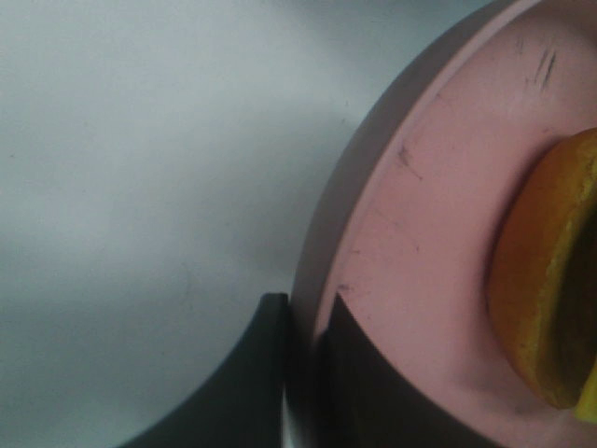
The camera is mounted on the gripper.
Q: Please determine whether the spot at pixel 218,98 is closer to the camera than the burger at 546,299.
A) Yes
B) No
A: B
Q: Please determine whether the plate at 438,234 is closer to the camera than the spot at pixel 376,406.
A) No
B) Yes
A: A
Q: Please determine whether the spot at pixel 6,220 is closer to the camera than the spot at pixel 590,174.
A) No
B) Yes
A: A
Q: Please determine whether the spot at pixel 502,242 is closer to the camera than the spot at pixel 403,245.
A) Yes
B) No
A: B
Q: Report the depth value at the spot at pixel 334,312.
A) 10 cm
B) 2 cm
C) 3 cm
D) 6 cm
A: A
